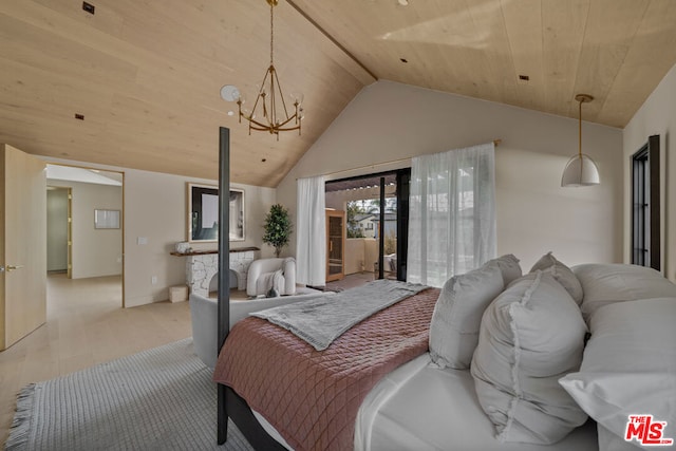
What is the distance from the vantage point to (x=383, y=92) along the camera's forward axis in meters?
4.36

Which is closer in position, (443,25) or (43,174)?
(443,25)

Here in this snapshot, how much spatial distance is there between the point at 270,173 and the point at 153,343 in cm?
355

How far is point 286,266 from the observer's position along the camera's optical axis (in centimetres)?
511

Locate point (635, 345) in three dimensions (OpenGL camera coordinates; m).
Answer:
(0.76, -0.31, -0.75)

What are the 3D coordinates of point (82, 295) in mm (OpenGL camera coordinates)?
(-4637, -1267, -5324)

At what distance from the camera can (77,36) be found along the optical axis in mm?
2646

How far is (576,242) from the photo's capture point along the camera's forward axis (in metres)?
2.93

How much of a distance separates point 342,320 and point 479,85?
9.00 ft

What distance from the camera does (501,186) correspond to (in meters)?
3.33

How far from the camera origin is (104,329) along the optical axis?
363 centimetres

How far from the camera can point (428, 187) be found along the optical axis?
3.79 meters

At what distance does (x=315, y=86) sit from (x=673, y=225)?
388 centimetres

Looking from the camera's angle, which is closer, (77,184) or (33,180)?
(33,180)

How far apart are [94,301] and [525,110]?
6.84 meters

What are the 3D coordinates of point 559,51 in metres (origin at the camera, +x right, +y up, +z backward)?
(1.38, 1.08, -1.82)

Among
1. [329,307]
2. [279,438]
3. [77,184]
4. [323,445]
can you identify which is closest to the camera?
[323,445]

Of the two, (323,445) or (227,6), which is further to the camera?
(227,6)

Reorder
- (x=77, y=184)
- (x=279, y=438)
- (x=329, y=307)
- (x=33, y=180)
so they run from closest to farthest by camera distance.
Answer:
(x=279, y=438) → (x=329, y=307) → (x=33, y=180) → (x=77, y=184)

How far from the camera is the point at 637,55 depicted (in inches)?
62.3

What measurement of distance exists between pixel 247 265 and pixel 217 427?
4.09 meters

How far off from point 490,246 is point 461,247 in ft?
1.04

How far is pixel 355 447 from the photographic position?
39.8 inches
